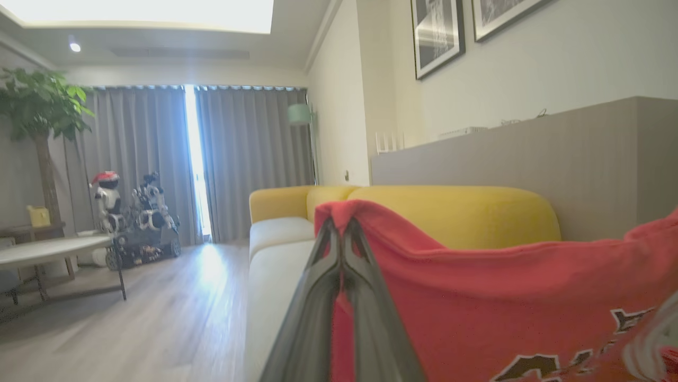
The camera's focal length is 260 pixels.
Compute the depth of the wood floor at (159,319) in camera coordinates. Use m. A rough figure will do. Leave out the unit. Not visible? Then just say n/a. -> 1.5
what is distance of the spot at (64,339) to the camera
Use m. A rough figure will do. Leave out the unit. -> 1.3
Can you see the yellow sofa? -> yep
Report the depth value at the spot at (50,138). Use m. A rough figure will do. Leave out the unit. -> 2.4
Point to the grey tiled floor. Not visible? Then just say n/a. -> n/a
